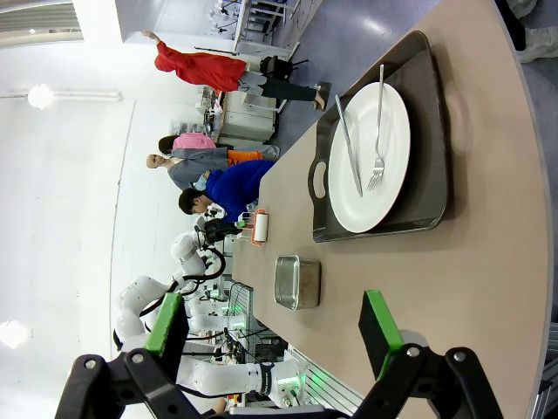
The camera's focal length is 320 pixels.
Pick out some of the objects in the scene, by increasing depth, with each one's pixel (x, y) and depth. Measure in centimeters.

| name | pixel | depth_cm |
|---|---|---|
| black serving tray | [422, 201] | 39.6 |
| silver fork | [376, 179] | 49.1 |
| white plate | [355, 213] | 54.2 |
| square metal container | [297, 271] | 71.7 |

